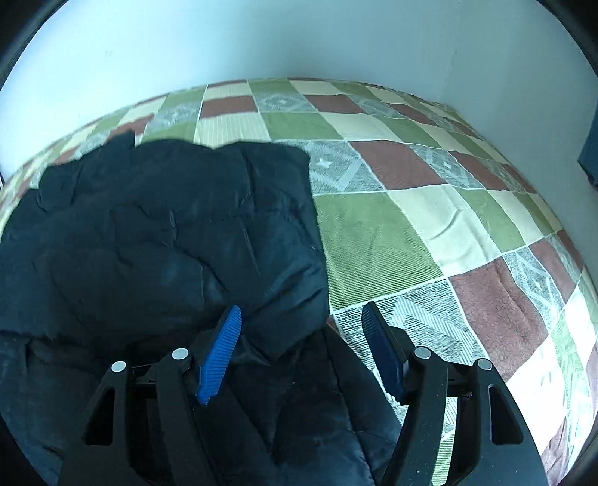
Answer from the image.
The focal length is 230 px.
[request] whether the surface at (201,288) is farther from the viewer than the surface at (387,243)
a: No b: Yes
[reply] a
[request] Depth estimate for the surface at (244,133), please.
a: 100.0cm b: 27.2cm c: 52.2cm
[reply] b
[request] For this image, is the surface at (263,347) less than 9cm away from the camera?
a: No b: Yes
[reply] a
